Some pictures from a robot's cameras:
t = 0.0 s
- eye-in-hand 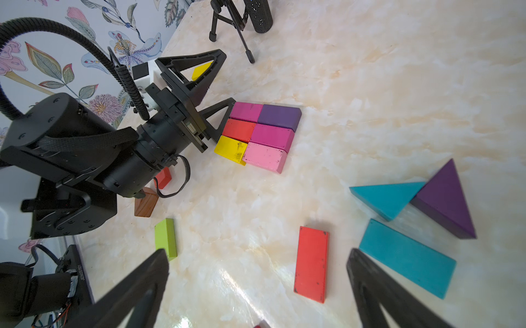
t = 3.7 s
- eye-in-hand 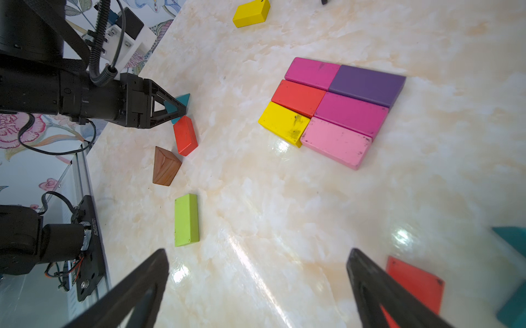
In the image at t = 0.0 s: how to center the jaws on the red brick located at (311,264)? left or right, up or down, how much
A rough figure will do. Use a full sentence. Lining up the fingers on the red brick located at (311,264) means moving them 0.05 m right and 0.09 m down.
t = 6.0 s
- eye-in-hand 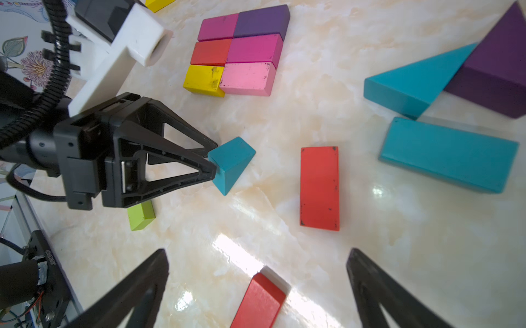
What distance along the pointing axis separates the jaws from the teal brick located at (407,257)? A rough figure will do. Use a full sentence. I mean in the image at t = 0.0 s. The teal brick located at (407,257) lies ahead of the gripper tips, along the gripper axis, by 0.04 m.
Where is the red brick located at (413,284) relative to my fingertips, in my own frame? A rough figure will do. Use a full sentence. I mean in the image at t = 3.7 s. The fingertips will meet the red brick located at (413,284) after a gripper-frame move of 0.11 m right, 0.04 m down and 0.02 m forward.
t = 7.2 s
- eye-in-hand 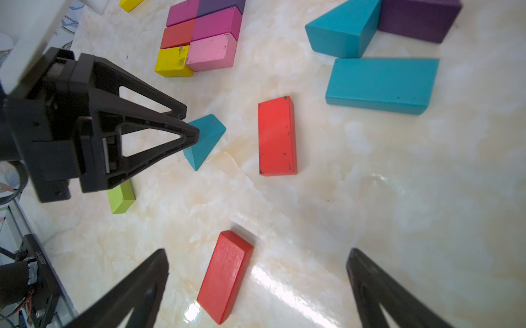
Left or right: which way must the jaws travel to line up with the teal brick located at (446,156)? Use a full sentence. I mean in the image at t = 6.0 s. To reach the teal brick located at (446,156), the hand has to go right.
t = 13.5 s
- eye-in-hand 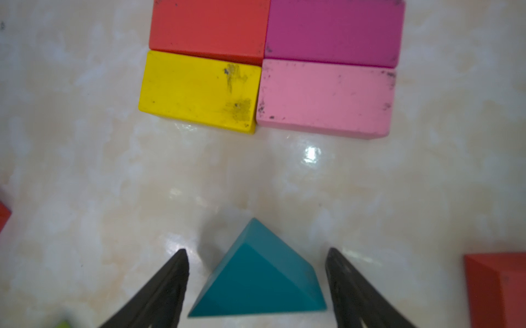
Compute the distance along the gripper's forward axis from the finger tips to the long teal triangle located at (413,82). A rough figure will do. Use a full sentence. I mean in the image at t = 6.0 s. Only counting the approach direction, the long teal triangle located at (413,82) is forward of the fingertip plane by 0.06 m.
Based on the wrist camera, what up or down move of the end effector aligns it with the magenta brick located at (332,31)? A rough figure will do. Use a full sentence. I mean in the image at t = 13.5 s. Looking through the wrist camera, the vertical separation between the gripper's forward line and the magenta brick located at (332,31) is 0.10 m up.
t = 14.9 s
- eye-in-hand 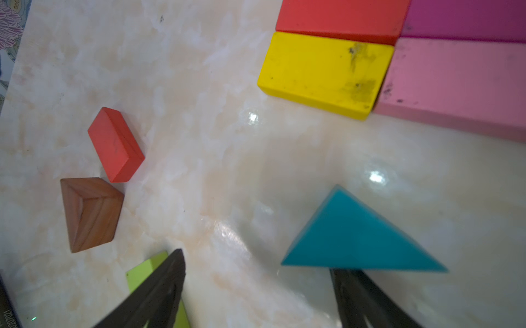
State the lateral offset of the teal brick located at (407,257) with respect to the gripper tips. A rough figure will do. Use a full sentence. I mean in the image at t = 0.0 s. Centering the tool tip on the teal brick located at (407,257) calls for a sideways translation of 0.13 m right.
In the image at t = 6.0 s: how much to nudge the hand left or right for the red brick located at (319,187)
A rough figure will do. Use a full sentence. Compared with the fingertips, the red brick located at (319,187) sits off to the side by 0.05 m right.
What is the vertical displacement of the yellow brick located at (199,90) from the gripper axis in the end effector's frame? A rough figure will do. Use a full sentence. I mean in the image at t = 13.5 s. In the end effector frame, the vertical misalignment between the approach axis and the yellow brick located at (199,90) is 0.07 m up.
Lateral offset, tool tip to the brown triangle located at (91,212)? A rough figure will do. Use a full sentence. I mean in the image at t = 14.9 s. The TCP must translate sideways to align with the brown triangle located at (91,212), by 0.13 m left.
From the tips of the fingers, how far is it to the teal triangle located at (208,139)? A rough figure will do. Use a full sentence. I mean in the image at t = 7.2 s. The separation between the fingertips and the teal triangle located at (208,139) measures 0.13 m.
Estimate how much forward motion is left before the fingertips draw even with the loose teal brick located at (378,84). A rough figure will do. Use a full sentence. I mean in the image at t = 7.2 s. The approach depth from the fingertips to the loose teal brick located at (378,84) is about 0.07 m.
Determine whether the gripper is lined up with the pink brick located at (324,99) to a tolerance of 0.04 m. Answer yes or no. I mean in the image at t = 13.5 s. No.
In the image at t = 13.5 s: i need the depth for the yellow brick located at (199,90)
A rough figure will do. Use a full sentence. The distance between the lens and the yellow brick located at (199,90) is 0.09 m.
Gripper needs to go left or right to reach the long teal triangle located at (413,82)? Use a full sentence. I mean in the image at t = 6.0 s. The long teal triangle located at (413,82) lies to the gripper's right.
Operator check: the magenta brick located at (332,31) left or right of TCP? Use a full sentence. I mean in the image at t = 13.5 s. Measured against the claw, the magenta brick located at (332,31) lies right.
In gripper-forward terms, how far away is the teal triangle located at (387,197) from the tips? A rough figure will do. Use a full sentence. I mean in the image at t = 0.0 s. Only counting the approach direction, the teal triangle located at (387,197) is forward of the fingertip plane by 0.07 m.
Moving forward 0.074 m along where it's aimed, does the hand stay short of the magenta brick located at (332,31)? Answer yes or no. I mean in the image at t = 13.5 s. No.
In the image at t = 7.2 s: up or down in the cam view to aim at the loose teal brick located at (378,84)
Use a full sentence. The gripper, to aim squarely at the loose teal brick located at (378,84), must move in the image up.
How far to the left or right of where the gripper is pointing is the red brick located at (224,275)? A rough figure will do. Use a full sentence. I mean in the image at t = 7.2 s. With respect to the gripper tips, the lateral displacement of the red brick located at (224,275) is 0.03 m left.
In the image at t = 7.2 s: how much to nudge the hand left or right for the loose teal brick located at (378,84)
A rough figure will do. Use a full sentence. Laterally, the loose teal brick located at (378,84) lies away from the gripper tips by 0.08 m right.
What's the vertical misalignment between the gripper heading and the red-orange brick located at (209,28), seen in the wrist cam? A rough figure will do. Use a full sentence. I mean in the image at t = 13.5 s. The up/down offset of the red-orange brick located at (209,28) from the tool axis, in the gripper frame, is 0.10 m up.
